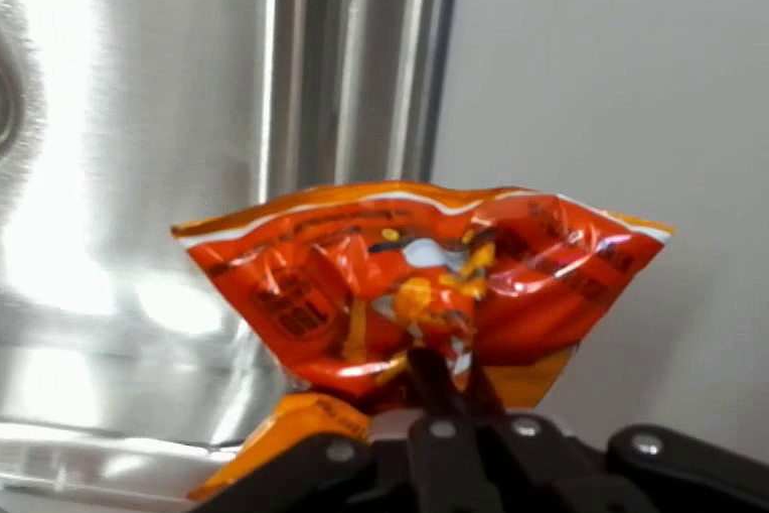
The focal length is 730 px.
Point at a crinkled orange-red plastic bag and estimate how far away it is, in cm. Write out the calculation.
Position in the image: (366, 271)
Edge pixels: (239, 313), (669, 233)
Size in pixels = √((669 − 239)² + (313 − 233)²) = 437 px
Physical size ≈ 9.3 cm
Depth = focal length × physical size / size in pixels = 730 × 9.3 / 437 = 15.5 cm
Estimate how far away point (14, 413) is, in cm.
33.1
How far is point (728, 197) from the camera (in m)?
0.240
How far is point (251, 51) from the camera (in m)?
0.332
